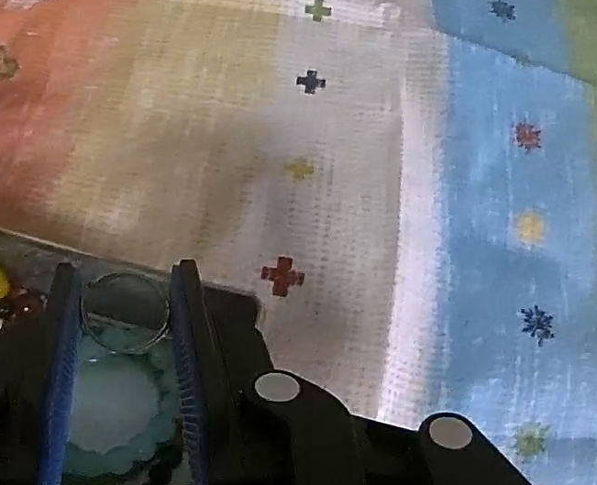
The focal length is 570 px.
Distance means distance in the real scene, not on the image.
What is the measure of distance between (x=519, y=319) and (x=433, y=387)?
63mm

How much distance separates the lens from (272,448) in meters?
0.078

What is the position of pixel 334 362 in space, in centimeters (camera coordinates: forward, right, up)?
(24.8, 1.8, -5.3)

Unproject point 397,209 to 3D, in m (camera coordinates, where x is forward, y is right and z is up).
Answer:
(0.289, 0.051, 0.016)

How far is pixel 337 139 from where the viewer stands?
30.0cm

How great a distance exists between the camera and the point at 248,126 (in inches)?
11.68

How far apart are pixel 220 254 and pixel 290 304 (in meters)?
0.041

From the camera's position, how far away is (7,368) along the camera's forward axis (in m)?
0.081

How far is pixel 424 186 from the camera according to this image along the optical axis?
298 millimetres

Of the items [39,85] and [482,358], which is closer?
[482,358]

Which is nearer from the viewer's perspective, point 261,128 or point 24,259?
point 24,259

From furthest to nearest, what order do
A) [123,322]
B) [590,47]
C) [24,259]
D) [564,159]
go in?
[590,47], [564,159], [123,322], [24,259]

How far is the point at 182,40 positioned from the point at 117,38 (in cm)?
4.0

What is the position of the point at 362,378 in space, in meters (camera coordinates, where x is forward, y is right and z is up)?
(0.245, 0.030, -0.059)

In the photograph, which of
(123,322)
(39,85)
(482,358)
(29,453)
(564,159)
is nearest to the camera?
(29,453)

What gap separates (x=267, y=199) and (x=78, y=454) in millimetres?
150

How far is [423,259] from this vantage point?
280 millimetres

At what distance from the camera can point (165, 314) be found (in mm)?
217

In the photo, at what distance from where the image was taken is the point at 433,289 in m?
0.275

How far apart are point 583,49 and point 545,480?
0.298 metres

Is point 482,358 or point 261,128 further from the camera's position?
point 261,128

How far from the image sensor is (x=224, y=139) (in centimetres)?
29.1
